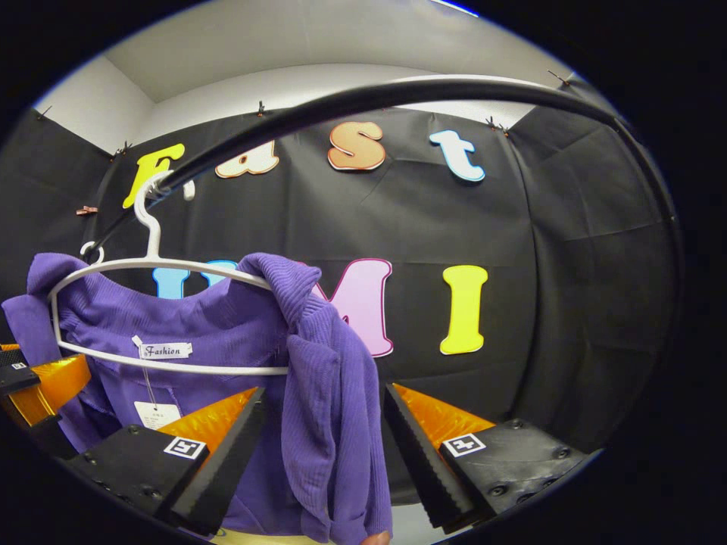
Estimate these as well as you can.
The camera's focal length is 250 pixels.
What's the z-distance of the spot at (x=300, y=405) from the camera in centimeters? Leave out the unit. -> 13.5
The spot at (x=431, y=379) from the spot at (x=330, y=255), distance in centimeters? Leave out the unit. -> 49.2
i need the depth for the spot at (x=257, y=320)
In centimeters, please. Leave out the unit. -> 18.1
